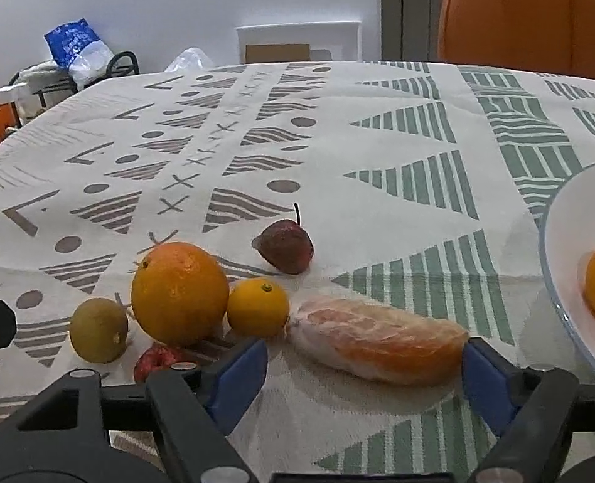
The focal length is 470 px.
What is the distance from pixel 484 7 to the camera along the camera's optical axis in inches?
22.42

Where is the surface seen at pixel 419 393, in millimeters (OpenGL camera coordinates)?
(42, -54, -157)

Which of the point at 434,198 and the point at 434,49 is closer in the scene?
the point at 434,198

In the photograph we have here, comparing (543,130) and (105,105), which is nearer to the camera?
(543,130)

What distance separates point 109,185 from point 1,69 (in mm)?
2296

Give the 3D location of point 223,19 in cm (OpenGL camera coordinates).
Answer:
(-30.2, 83.0, -161.7)

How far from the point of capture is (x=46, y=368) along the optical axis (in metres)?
0.183

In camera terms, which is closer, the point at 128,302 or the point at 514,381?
the point at 514,381

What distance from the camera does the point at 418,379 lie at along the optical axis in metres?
0.154

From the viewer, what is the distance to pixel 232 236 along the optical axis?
0.798 ft

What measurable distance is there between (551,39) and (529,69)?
0.071 metres

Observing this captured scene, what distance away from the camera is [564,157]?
0.274 meters

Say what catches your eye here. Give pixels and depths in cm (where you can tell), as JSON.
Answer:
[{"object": "small red fruit", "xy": [159, 360]}, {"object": "green-yellow fruit", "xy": [98, 329], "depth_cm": 17.5}, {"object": "small orange", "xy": [258, 307], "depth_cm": 17.8}, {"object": "peeled citrus segment", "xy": [378, 339], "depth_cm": 15.8}, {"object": "dark stemmed fruit", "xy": [285, 246], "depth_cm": 20.8}]

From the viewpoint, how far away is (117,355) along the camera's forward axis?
7.15 inches

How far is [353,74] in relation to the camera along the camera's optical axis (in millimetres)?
430

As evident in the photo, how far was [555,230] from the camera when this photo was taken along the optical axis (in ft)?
0.541

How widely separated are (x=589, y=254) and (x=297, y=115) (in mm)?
248

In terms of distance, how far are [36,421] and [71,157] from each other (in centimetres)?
32.5
